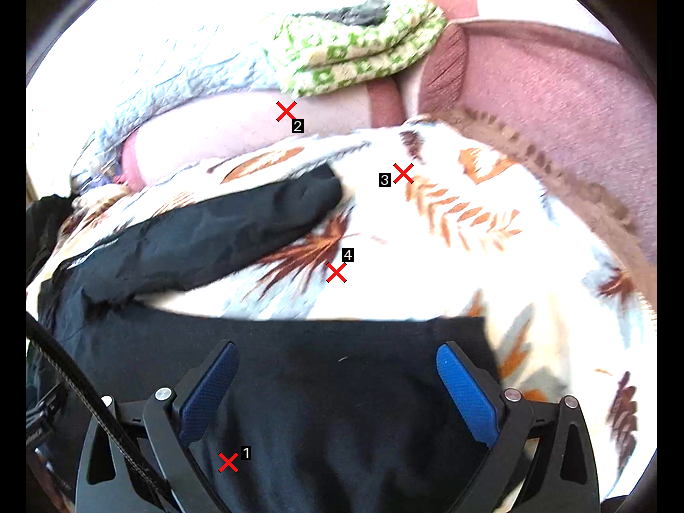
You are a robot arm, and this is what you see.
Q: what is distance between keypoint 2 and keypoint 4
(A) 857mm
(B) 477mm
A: B
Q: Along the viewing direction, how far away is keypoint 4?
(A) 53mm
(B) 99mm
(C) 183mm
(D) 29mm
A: C
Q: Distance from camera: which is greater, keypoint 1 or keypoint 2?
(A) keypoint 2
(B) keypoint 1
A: A
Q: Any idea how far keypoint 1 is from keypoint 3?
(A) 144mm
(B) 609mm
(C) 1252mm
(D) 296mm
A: D
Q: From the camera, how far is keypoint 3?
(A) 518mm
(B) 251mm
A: B
